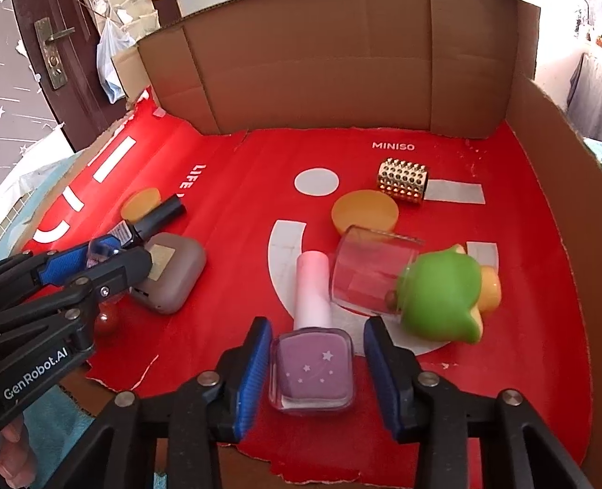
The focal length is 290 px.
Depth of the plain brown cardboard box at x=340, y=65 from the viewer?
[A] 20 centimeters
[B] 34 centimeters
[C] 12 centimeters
[A]
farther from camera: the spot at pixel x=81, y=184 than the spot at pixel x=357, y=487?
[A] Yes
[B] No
[A]
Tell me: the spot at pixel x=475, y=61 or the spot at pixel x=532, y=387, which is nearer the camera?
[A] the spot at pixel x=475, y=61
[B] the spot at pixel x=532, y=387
[B]
